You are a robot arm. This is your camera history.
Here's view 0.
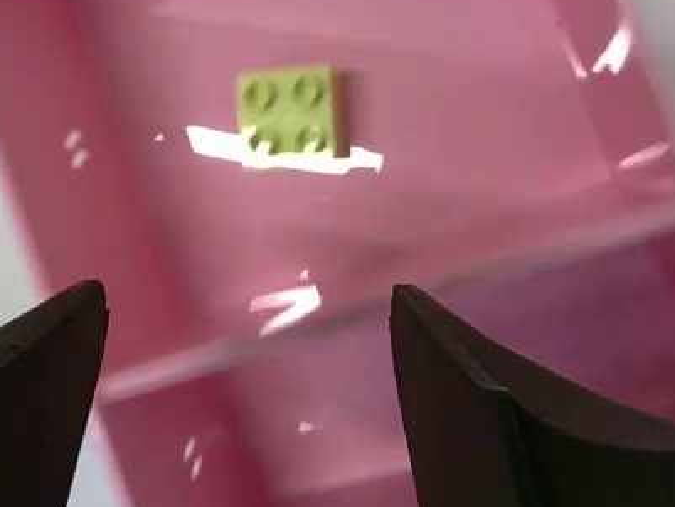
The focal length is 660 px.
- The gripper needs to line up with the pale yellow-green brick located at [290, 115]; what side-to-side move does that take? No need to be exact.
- right 1 centimeter
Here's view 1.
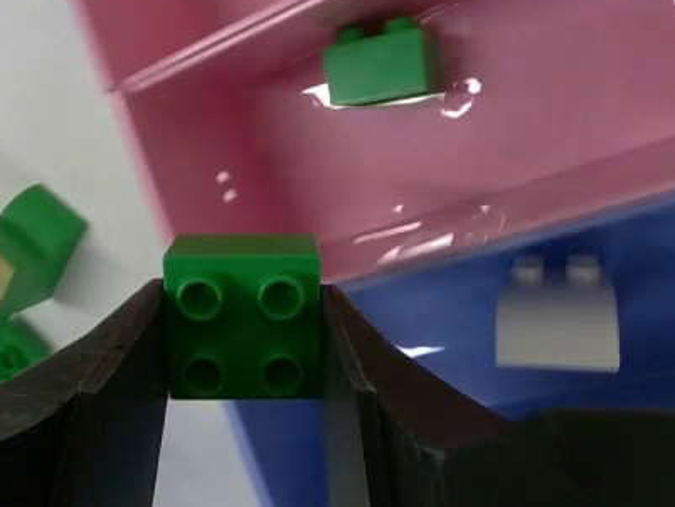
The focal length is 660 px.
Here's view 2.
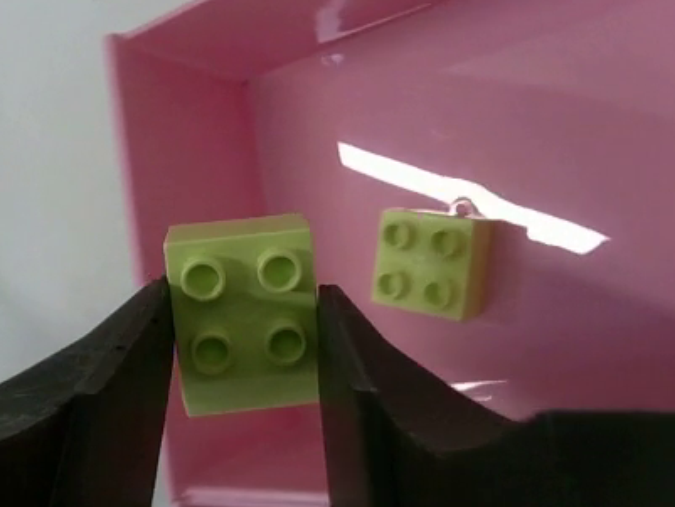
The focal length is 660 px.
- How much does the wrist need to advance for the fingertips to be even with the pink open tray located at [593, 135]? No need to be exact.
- ~6 centimeters
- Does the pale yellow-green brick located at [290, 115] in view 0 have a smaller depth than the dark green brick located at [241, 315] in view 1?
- no
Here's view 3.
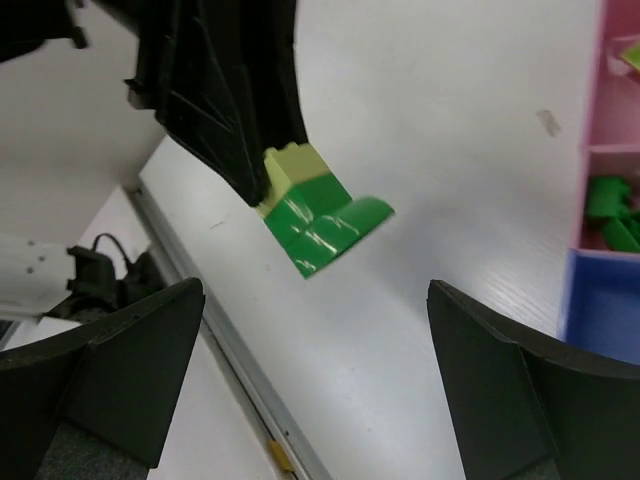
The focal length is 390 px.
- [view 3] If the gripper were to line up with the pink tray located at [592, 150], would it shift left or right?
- right
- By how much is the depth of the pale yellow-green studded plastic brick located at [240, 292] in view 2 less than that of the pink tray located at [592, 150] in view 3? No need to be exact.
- 13 centimeters
